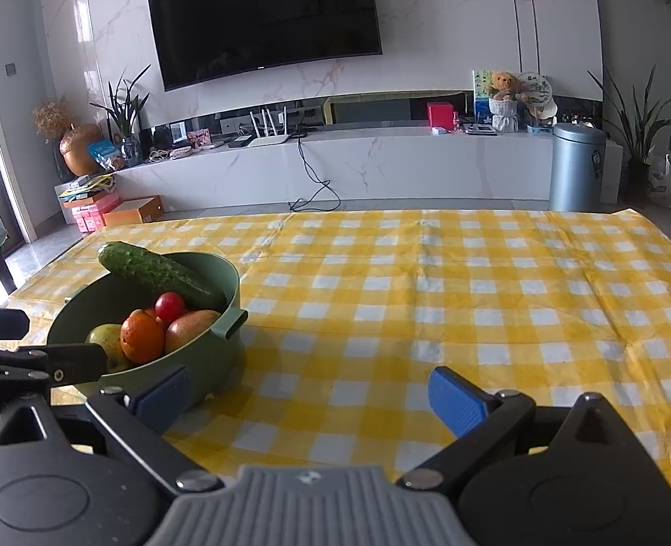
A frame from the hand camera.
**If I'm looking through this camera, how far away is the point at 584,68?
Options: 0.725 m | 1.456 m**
1.456 m

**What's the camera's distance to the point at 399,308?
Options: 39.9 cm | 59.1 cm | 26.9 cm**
39.9 cm

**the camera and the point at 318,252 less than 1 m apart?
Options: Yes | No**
Yes

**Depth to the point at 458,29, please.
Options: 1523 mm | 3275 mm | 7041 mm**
1523 mm

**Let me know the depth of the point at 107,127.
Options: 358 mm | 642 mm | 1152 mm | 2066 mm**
2066 mm

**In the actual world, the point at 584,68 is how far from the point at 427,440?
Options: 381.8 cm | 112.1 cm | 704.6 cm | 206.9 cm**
206.9 cm

